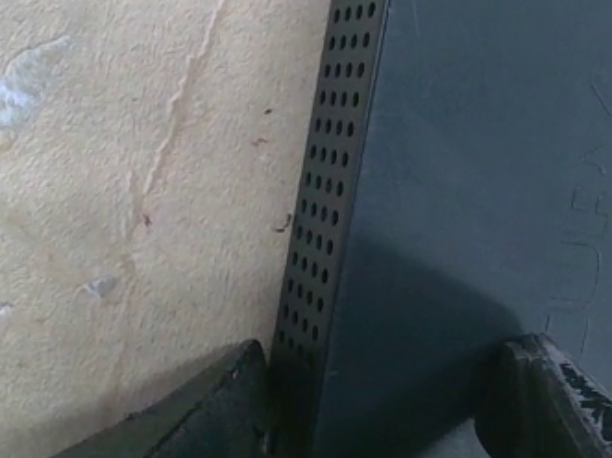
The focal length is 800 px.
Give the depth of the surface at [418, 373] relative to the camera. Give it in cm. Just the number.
13.9
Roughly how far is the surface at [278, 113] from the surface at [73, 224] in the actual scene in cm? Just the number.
4.0
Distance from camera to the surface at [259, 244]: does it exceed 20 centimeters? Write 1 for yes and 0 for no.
0
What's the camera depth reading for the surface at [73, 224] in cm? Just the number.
14.0
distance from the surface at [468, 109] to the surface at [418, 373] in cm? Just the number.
4.7
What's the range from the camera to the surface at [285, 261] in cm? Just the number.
15.2
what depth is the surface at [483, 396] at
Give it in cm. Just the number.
14.4
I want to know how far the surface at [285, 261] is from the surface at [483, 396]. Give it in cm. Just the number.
4.5
